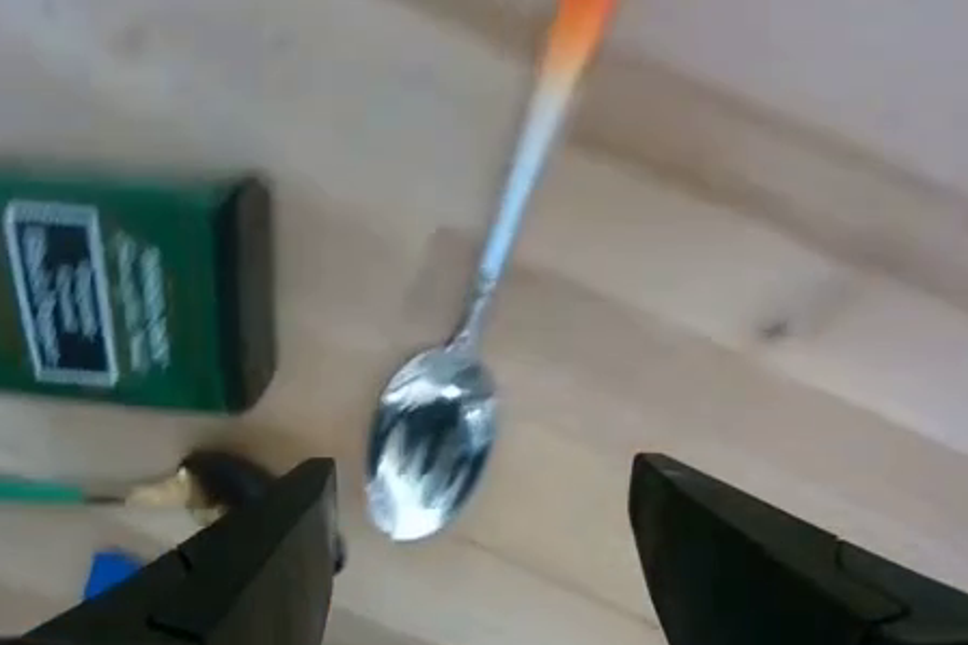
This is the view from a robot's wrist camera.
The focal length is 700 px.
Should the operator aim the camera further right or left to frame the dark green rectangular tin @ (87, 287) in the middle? left
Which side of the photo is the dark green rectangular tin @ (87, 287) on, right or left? left
